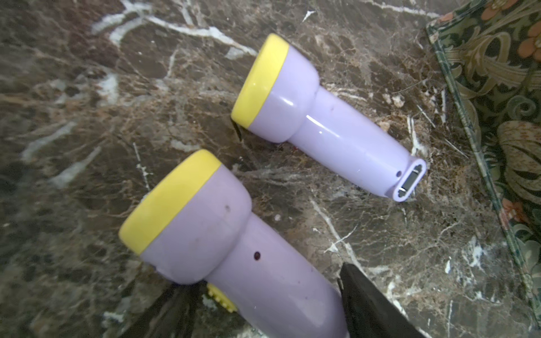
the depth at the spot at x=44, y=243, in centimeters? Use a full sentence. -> The distance from the camera to the spot at x=44, y=243 is 8.2 cm.
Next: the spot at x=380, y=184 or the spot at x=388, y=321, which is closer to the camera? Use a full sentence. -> For the spot at x=380, y=184 versus the spot at x=388, y=321, closer to the camera is the spot at x=388, y=321.
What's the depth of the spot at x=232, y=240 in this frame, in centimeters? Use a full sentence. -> The depth of the spot at x=232, y=240 is 6.8 cm.
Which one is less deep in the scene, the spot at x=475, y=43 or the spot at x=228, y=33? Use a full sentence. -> Measured from the camera, the closer of the spot at x=475, y=43 and the spot at x=228, y=33 is the spot at x=228, y=33.
